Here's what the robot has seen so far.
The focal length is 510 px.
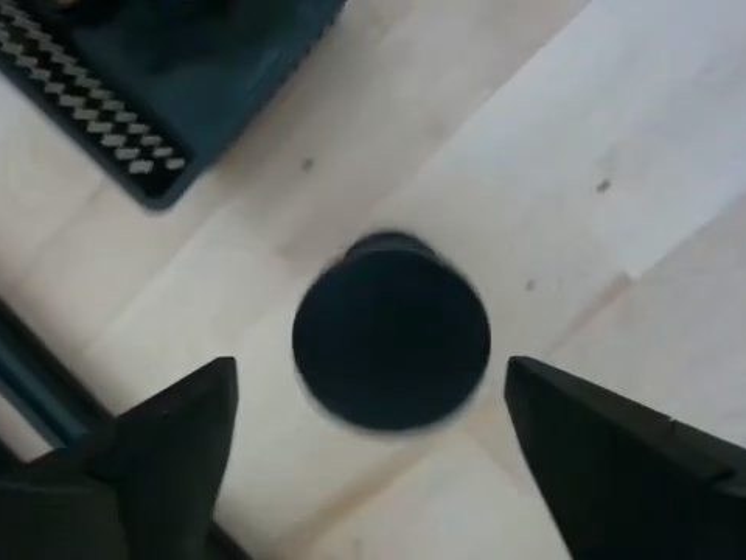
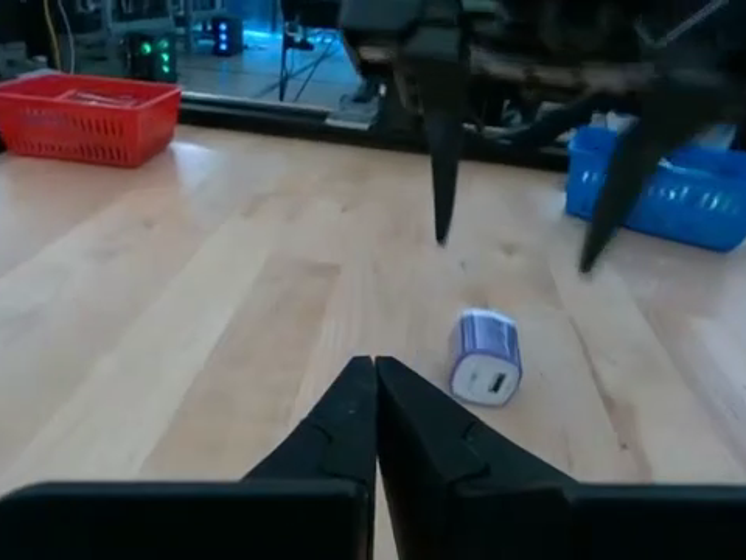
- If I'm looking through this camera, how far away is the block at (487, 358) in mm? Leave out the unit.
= 219
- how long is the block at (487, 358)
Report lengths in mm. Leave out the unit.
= 44
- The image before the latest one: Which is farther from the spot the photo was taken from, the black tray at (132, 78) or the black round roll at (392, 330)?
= black tray
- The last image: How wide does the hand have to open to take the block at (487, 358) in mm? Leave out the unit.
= 29
